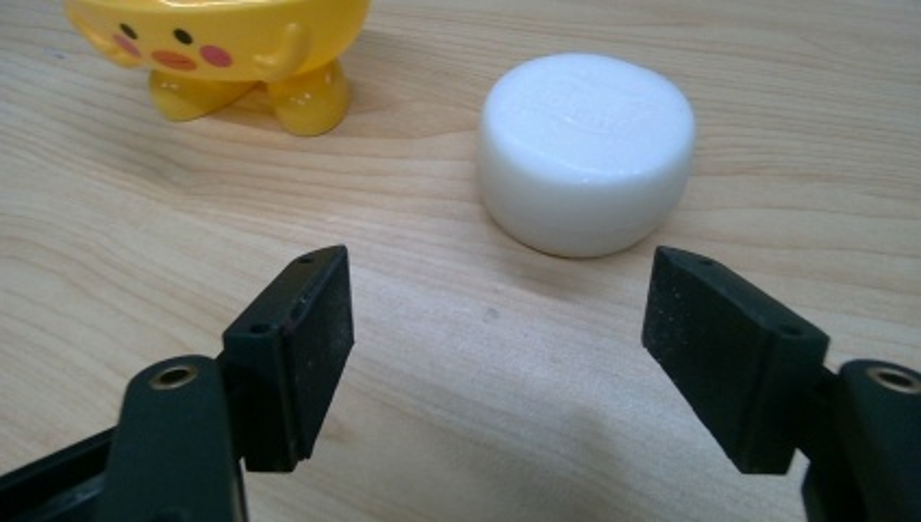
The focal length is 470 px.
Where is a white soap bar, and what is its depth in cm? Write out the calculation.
Position in the image: (587, 125)
Endpoints: (481, 155), (691, 155)
Span in pixels = 691 − 481 = 210 px
Actual span ≈ 5.9 cm
Depth = focal length × actual span ÷ span in pixels = 470 × 5.9 ÷ 210 = 13.2 cm
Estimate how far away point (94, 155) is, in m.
0.196
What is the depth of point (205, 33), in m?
0.151
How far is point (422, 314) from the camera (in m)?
0.145
